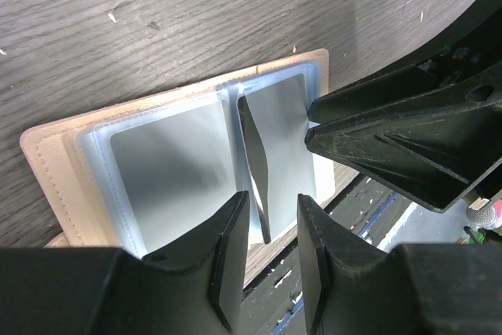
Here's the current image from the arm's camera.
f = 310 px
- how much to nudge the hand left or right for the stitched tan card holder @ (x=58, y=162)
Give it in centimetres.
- 7.4 cm to the left
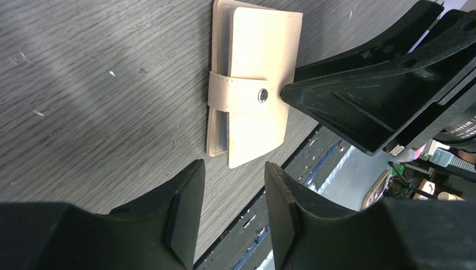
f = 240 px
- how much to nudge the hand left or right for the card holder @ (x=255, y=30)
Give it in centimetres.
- 1.4 cm to the right
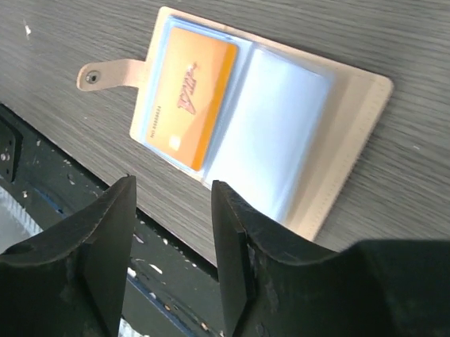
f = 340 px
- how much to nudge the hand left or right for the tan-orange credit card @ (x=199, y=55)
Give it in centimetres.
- 1.7 cm to the right
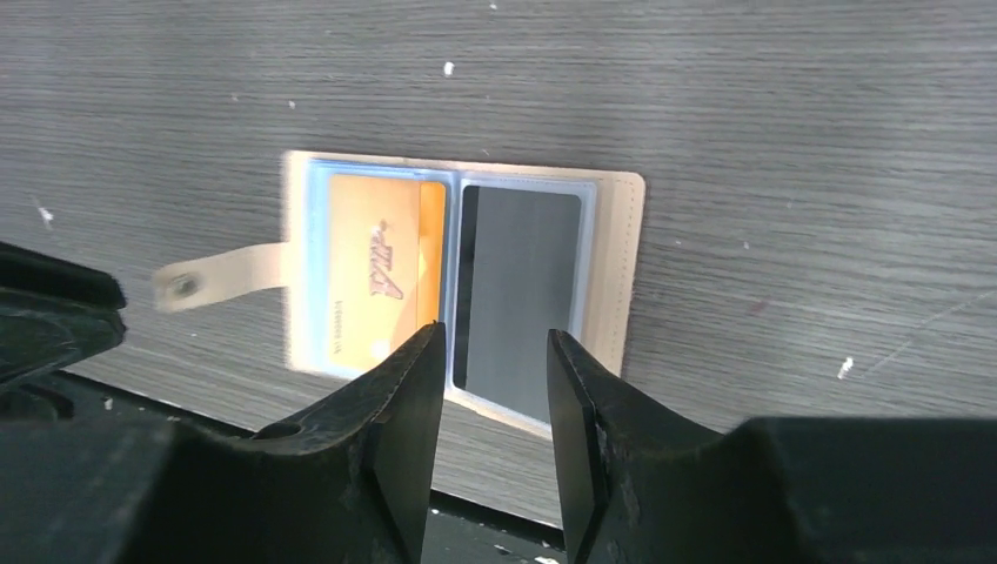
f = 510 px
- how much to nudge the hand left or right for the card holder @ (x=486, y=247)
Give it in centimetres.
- 0.4 cm to the left
